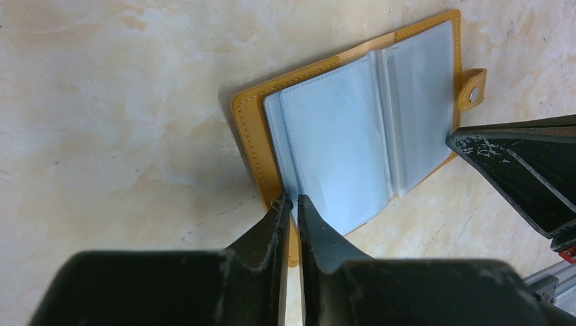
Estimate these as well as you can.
Compute the depth of the spot at column 238, row 152 in camera coordinates. I need it in inches. Reply in plain English.
=> From where the picture was taken, the spot at column 238, row 152 is about 5.3 inches away.
Find the distance between the spot at column 419, row 218 and the camera. I need it in inches. Reply in plain English.
=> The picture puts the spot at column 419, row 218 at a depth of 8.9 inches.
What's the range from the camera to the spot at column 96, row 71? I need it in inches. Reply in plain English.
=> The camera depth at the spot at column 96, row 71 is 4.0 inches.
